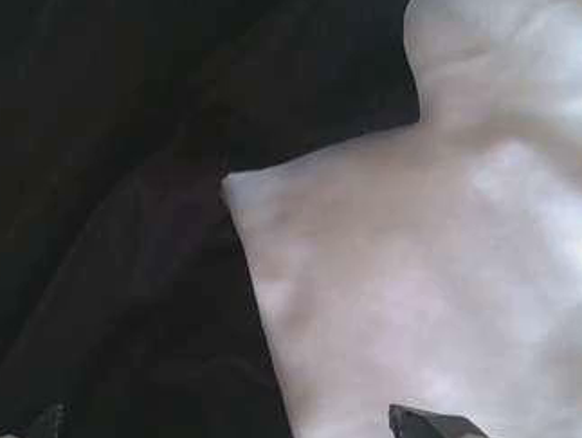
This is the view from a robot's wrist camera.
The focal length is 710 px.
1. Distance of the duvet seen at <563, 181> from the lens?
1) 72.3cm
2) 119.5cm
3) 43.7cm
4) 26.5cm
4) 26.5cm
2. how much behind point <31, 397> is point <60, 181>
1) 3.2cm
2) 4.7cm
2) 4.7cm
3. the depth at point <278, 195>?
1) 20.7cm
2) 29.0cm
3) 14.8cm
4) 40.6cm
2) 29.0cm
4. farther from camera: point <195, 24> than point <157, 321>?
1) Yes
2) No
1) Yes
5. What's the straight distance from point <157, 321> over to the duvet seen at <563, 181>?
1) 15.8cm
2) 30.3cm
1) 15.8cm
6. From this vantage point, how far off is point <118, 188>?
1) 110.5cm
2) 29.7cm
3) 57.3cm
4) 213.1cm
2) 29.7cm
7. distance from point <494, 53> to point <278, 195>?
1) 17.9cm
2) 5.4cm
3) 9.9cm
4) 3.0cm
3) 9.9cm
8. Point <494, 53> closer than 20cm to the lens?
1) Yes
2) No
2) No
